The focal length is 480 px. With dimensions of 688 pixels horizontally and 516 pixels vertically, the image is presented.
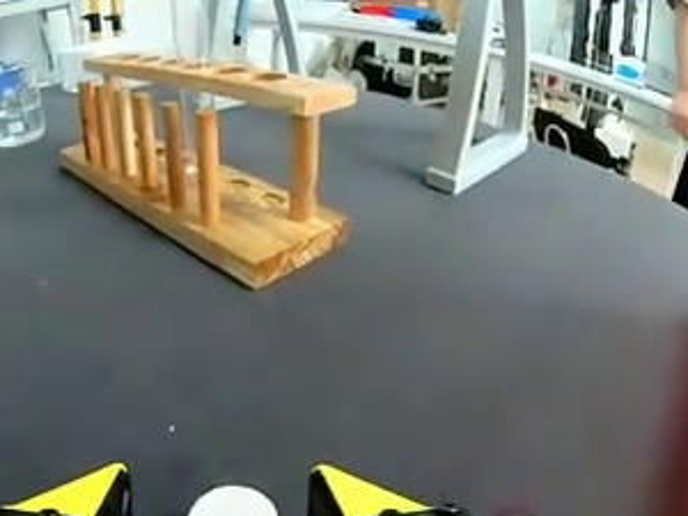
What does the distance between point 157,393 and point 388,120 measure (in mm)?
395

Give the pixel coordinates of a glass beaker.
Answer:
(14,106)

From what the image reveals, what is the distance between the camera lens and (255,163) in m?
0.36

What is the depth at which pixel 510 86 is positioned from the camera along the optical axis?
0.41 metres

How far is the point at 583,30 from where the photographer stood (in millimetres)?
2628

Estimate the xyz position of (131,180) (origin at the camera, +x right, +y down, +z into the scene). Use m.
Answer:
(-0.133, -0.052, 0.285)

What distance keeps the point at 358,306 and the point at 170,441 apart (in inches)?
4.03

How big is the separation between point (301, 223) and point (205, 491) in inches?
5.91

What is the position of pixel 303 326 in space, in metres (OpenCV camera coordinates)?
(-0.016, 0.028, 0.199)

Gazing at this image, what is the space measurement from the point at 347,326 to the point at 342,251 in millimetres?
62

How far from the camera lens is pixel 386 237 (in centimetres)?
27.1

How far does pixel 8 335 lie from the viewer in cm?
17.1

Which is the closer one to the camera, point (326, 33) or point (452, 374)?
point (452, 374)

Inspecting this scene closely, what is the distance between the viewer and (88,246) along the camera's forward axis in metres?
0.24

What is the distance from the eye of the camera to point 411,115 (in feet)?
1.68

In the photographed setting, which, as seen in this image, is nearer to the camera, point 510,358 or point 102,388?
point 102,388

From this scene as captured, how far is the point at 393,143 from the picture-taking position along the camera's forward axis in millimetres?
420

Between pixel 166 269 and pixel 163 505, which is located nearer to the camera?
pixel 163 505
